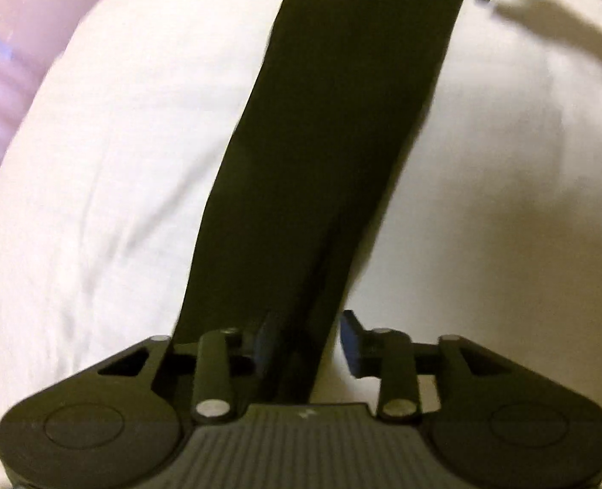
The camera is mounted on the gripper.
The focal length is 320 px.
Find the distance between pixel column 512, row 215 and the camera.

0.196 meters

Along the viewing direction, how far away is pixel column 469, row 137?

0.215 meters

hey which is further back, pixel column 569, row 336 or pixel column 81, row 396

Pixel column 569, row 336

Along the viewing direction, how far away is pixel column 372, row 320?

0.217 meters

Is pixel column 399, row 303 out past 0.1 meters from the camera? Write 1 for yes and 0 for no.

1

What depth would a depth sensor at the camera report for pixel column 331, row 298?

0.229 meters

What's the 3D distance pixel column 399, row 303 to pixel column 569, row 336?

0.144 meters

